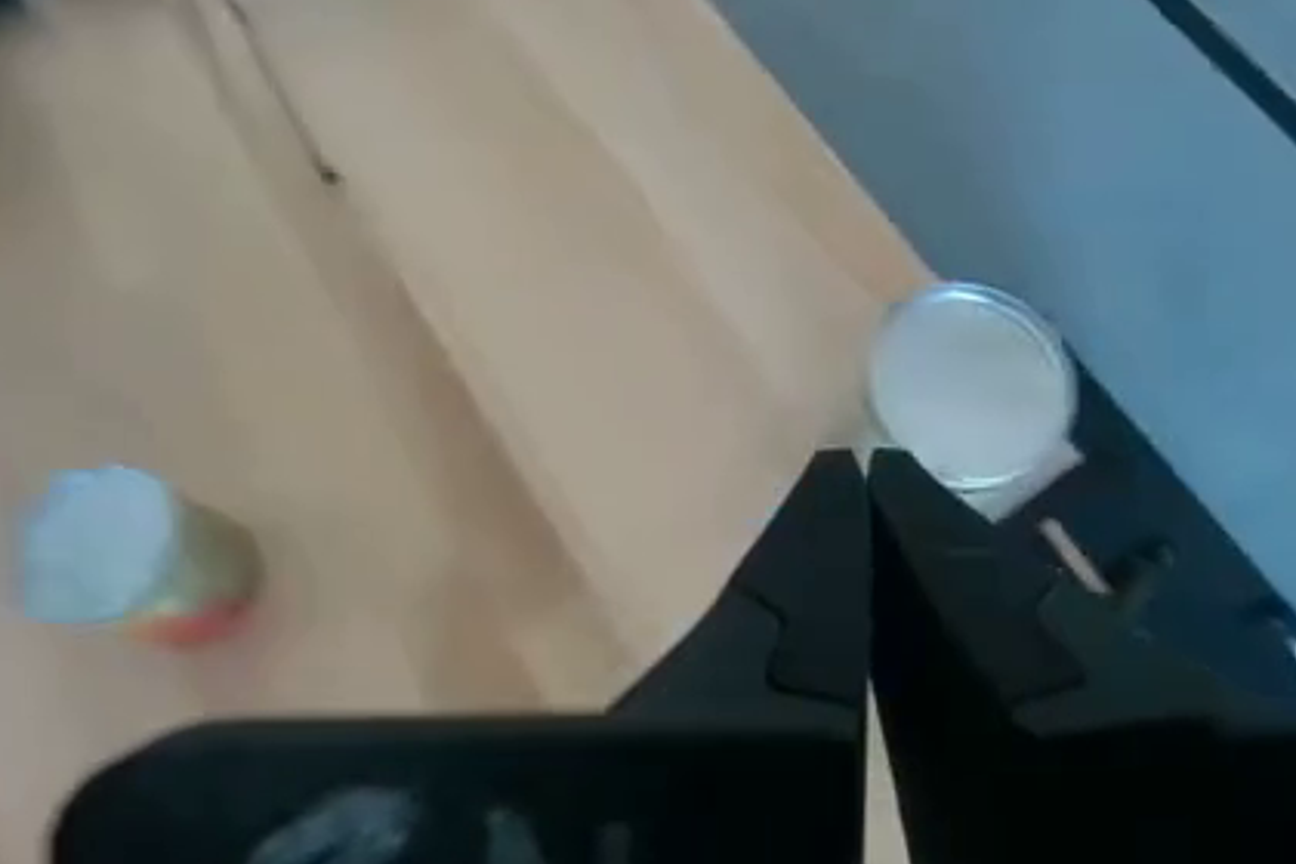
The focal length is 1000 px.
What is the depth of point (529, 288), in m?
0.426
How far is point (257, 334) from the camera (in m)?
0.567
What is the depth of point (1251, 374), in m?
1.395
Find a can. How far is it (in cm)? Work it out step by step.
Position in the image: (137, 563)
Endpoints: (124, 630), (154, 475)
Apparent size = √((154 − 124)² + (630 − 475)²) = 158 px
Real size ≈ 6.6 cm
Depth = focal length × real size ÷ apparent size = 1000 × 6.6 ÷ 158 = 41.8 cm
